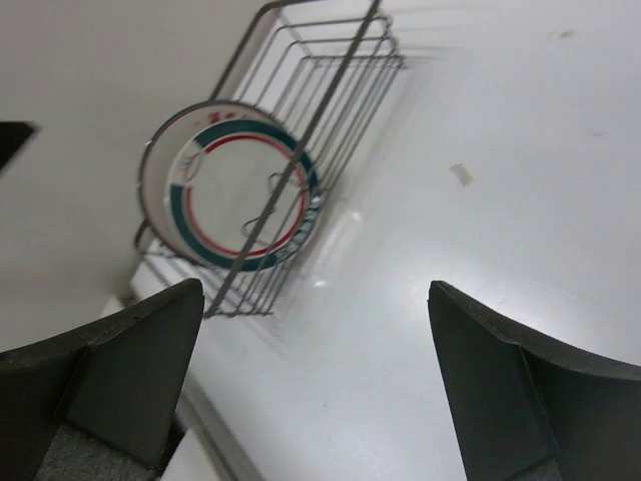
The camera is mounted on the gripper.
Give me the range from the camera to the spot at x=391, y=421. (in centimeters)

35.6 centimeters

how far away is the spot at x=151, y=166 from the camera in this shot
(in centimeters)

41.3 centimeters

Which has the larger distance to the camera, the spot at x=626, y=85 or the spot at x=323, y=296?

The spot at x=323, y=296

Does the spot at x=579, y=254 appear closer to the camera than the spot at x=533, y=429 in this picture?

No

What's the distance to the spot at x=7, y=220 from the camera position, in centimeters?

63.3 centimeters

